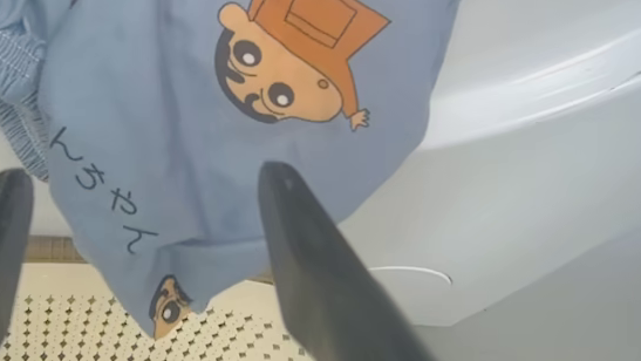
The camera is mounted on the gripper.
**what is distance of the spot at pixel (505,224) to the camera
(in cm) Round it.**
It's about 35 cm away.

**Identify whichever of the spot at pixel (182,131) and the spot at pixel (607,217) lies farther from the camera.**
That would be the spot at pixel (607,217).

**As seen in the photo, which lies farther from the camera: the spot at pixel (307,307) or the spot at pixel (331,142)?**
The spot at pixel (331,142) is the farther one.

**Depth estimate for the spot at pixel (100,263), please. (in cm) Round it.**
Roughly 17 cm from the viewpoint.

**Quick one: depth of the spot at pixel (232,27) (cm)? Round it.**
Maybe 16 cm.

**What is the Euclidean distance between the spot at pixel (232,27) and the spot at pixel (505,224) (cm)? Round it.**
Around 23 cm, point to point.

